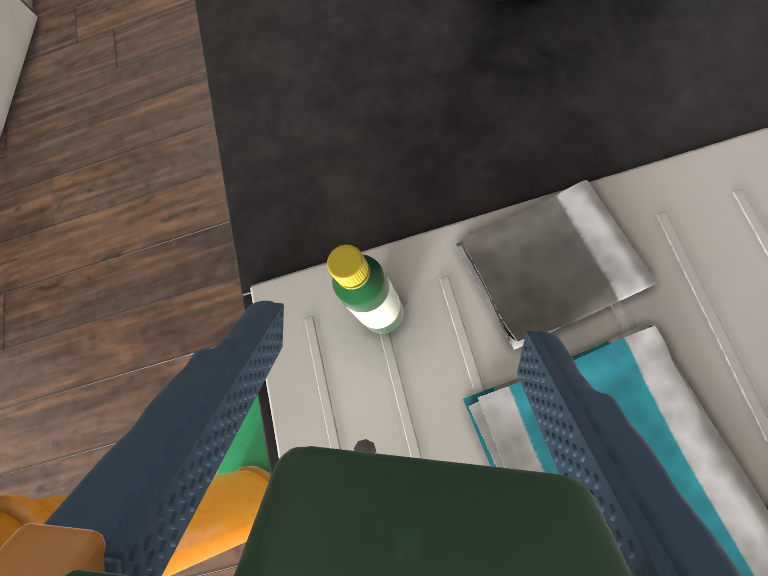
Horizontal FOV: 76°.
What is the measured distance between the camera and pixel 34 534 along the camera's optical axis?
69mm

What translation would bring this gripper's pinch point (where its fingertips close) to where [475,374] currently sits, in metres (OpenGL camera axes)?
(0.065, -0.050, -0.215)

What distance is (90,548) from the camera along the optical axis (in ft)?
0.23

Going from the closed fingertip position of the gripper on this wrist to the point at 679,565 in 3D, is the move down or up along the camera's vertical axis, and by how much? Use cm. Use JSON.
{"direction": "down", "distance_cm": 2.7}

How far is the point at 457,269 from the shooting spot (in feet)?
1.35

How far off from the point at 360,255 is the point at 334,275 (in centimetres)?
1.9

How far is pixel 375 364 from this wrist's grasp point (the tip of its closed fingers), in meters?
0.24

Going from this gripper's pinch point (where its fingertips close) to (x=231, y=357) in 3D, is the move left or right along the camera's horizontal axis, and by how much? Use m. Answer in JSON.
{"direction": "left", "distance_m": 0.045}

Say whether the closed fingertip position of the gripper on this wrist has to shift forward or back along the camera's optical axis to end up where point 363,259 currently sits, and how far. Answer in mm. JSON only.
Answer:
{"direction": "forward", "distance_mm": 124}

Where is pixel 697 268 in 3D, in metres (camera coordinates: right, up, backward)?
(0.240, 0.015, -0.377)

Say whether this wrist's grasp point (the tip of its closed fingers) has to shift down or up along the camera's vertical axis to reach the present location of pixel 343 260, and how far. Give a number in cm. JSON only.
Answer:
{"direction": "up", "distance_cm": 3.3}

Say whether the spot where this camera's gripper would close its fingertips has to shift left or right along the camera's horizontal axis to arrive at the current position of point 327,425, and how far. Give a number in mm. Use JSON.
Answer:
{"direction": "left", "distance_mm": 51}

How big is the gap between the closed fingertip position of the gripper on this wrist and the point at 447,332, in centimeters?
23.4

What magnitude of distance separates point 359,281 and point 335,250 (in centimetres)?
2.4

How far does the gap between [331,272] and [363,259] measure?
20mm

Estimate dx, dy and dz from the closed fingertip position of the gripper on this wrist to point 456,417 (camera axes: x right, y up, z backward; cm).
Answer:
(4.9, -8.2, -20.9)

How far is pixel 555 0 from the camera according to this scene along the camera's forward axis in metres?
0.48

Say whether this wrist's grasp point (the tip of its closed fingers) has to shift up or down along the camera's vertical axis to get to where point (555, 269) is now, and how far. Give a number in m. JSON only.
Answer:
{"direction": "up", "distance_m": 0.032}

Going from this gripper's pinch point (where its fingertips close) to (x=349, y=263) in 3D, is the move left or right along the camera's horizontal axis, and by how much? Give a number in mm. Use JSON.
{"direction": "left", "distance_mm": 26}

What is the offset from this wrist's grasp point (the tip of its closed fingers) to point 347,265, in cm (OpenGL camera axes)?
(-2.8, 3.0, -12.0)
